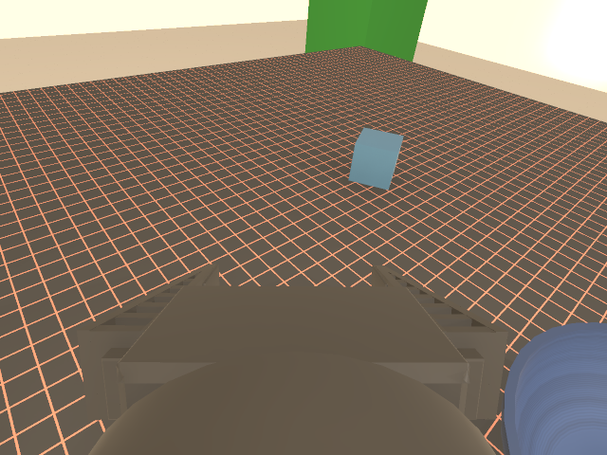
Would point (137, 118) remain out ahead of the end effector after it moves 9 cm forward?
yes
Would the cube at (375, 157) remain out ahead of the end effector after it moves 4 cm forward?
yes
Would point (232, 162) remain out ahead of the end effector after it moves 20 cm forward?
no
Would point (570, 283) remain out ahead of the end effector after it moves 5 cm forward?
no
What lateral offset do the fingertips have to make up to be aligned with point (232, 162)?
4.9 cm to the left
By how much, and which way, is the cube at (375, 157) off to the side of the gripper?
5.6 cm to the right
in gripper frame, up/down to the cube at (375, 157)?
5.7 cm up
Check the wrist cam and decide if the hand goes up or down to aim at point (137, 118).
up
